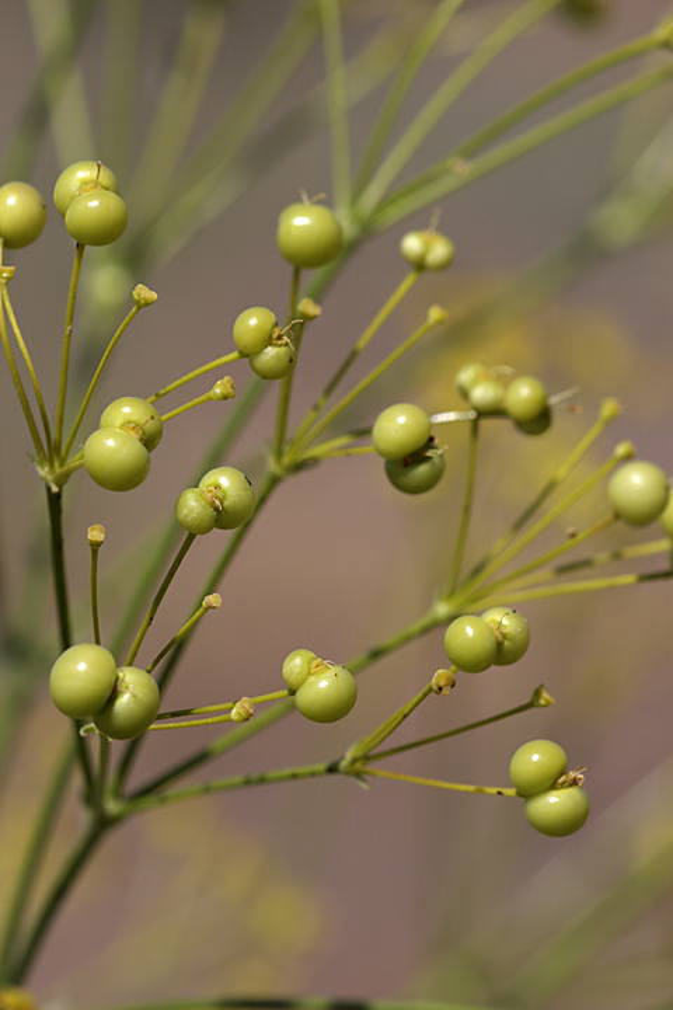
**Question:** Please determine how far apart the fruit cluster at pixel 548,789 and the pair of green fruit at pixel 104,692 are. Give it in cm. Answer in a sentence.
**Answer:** The segment joining the fruit cluster at pixel 548,789 and the pair of green fruit at pixel 104,692 has a length of 2.7 cm.

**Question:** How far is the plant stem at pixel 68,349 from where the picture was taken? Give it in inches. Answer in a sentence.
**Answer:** In camera coordinates, the plant stem at pixel 68,349 has a depth of 3.2 in.

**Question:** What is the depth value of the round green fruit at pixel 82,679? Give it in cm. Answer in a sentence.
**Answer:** Along the camera's viewing axis, the round green fruit at pixel 82,679 is 7.7 cm out.

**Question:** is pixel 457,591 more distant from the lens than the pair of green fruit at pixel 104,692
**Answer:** yes

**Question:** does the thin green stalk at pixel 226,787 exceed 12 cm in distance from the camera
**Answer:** no

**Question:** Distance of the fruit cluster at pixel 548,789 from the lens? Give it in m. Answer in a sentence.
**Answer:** Seen from the camera, the fruit cluster at pixel 548,789 lies at a depth of 0.086 m.

